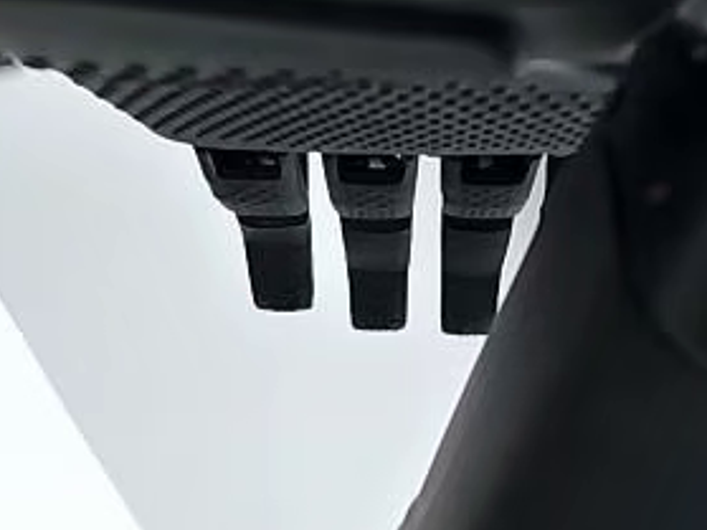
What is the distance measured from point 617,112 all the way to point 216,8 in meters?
0.03

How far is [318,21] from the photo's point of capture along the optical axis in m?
0.05

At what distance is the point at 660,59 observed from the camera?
0.157 ft

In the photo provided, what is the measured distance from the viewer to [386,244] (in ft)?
0.55

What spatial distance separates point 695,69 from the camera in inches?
1.82

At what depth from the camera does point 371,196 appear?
13.7 cm

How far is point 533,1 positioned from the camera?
0.05 m

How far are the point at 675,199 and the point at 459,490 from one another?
2.5 centimetres

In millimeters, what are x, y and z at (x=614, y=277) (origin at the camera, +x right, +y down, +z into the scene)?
(16, 1, 46)

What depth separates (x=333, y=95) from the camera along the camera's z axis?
72 mm

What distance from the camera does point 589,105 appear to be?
6.9cm

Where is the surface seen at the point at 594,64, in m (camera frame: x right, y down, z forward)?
(0.016, -0.013, 0.052)

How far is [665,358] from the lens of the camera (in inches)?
1.74

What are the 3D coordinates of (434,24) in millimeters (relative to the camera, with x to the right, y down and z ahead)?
(5, -15, 50)
